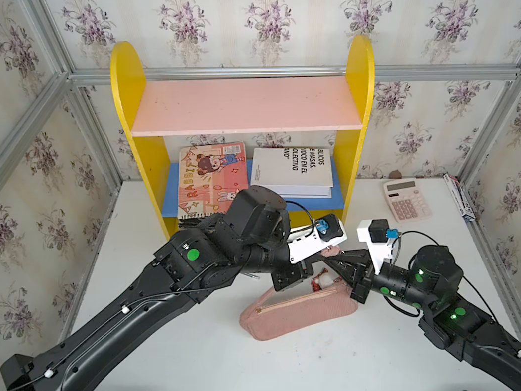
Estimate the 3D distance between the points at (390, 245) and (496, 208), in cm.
70.6
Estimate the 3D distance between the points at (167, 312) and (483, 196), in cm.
112.0
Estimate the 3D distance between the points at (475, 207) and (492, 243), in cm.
14.3
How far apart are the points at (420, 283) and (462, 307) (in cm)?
8.1
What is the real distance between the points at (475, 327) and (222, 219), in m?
0.412
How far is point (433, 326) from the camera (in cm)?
57.1
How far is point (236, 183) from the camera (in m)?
1.017
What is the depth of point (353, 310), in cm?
80.7
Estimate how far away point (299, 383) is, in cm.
84.1
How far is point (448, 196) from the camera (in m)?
1.187
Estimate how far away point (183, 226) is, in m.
1.072
